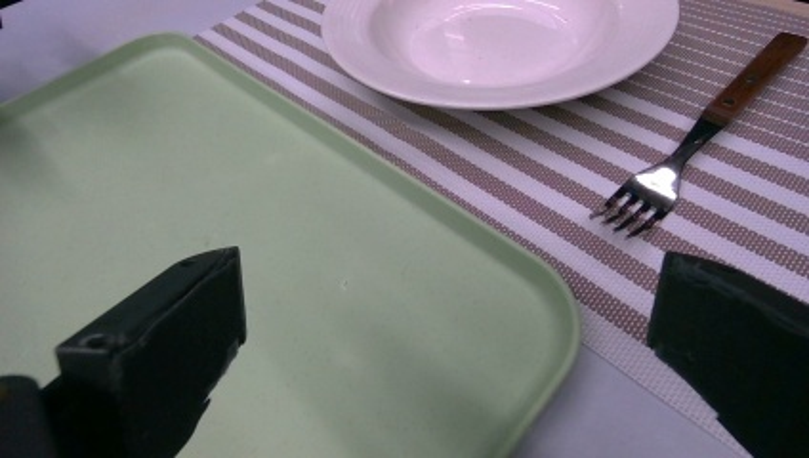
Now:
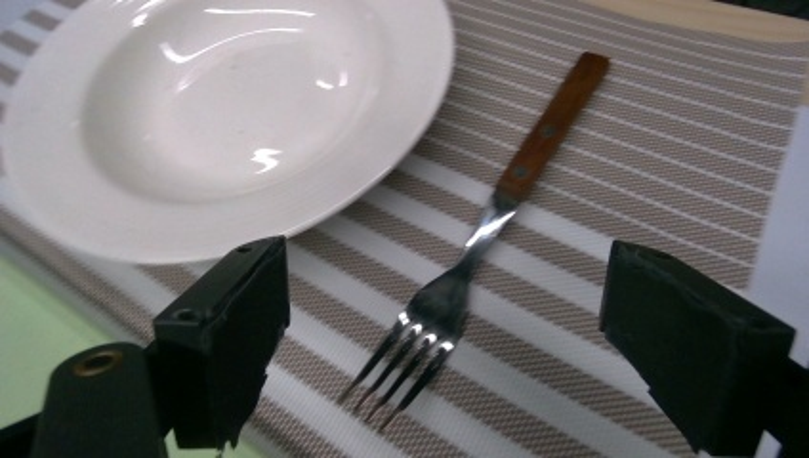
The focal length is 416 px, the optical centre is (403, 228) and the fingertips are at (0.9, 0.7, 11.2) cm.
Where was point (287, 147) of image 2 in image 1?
[515, 72]
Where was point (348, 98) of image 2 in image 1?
[567, 52]
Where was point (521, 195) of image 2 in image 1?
[721, 127]
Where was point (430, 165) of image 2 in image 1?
[636, 100]
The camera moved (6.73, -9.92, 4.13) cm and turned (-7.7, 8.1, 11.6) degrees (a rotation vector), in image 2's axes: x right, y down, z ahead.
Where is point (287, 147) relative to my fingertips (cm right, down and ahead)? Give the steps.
In image 1: (515, 72)
Lens distortion: small
Without the rotation = (515, 72) rotated by (7.7, -8.1, -11.6) degrees = (419, -5)
Disparity in y = -5 - 147 = -152 px
Pixels from centre = -5 - 228 = -233 px
Depth = (focal length × move down - pixels from centre × move ahead) / disparity = (416 × (-9.92) - (-233) × 4.13) / (-152) = (-4126.72 - (-962.29)) / (-152) = -3164.43 / (-152) = 20.8 cm
Right of the camera = (x - centre x) × depth / focal length = (287 - 403) × 20.8 / 416 = -5.8 cm
Down from the camera = (y - centre y) × depth / focal length = (147 - 228) × 20.8 / 416 = -4.0 cm
Offset = (right, down, depth) - fingertips = (-5.8, -4.0, 20.8) - (0.9, 0.7, 11.2) = (-6.7, -4.7, 9.6) cm
Would the fingertips close on that exact spot? no
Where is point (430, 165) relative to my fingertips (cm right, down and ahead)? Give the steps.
In image 1: (636, 100)
Lens distortion: small
Without the rotation = (636, 100) rotated by (7.7, -8.1, -11.6) degrees = (540, 7)
Disparity in y = 7 - 165 = -158 px
Pixels from centre = 7 - 228 = -221 px
Depth = (focal length × move down - pixels from centre × move ahead) / disparity = (416 × (-9.92) - (-221) × 4.13) / (-158) = (-4126.72 - (-912.73)) / (-158) = -3213.99 / (-158) = 20.3 cm
Right of the camera = (x - centre x) × depth / focal length = (430 - 403) × 20.3 / 416 = 1.3 cm
Down from the camera = (y - centre y) × depth / focal length = (165 - 228) × 20.3 / 416 = -3.1 cm
Offset = (right, down, depth) - fingertips = (1.3, -3.1, 20.3) - (0.9, 0.7, 11.2) = (0.4, -3.8, 9.1) cm
Would the fingertips close on that exact spot? no
